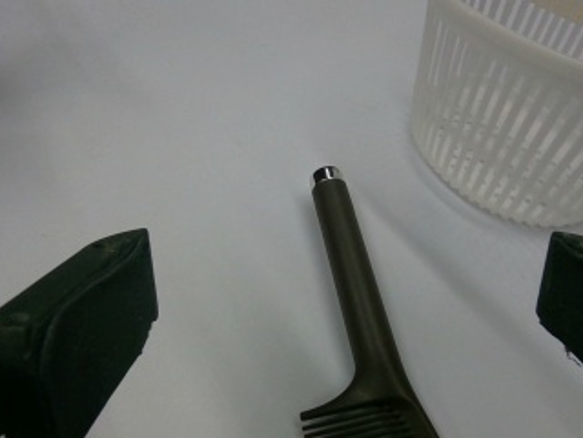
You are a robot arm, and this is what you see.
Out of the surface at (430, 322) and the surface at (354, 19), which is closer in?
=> The surface at (430, 322).
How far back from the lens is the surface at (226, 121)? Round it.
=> 26 cm.
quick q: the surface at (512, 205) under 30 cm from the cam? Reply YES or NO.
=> YES.
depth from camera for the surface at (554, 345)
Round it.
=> 17 cm.
